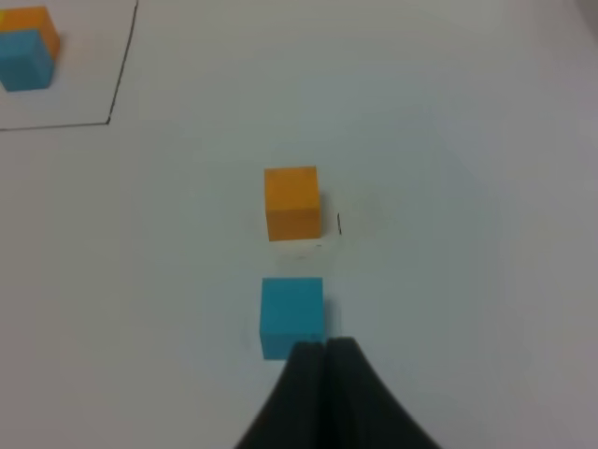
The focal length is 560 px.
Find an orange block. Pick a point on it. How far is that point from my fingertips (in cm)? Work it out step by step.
Where the fingertips would meet: at (318, 372), depth ~ 12.0 cm
Orange block: at (293, 219), depth ~ 41.2 cm
Ahead = object depth - fingertip depth = 41.2 - 12.0 = 29.2 cm
Right of the fingertips ~ -0.7 cm
Down from the fingertips ~ -3.7 cm
Straight-line distance = sqrt(ahead**2 + right**2 + down**2) = sqrt(29.2**2 + (-0.7)**2 + (-3.7)**2) = 29.4 cm
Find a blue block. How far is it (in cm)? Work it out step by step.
Pixel: (291, 318)
Edges: (261, 318), (323, 318)
Size in the image = 323 - 261 = 62 px
Physical size ~ 4.0 cm
Distance from the camera = focal length * physical size / size in the image = 560 * 4.0 / 62 = 36.1 cm
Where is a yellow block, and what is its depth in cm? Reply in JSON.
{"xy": [20, 19], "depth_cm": 52.4}
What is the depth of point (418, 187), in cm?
45.8
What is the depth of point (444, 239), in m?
0.42
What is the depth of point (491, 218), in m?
0.44
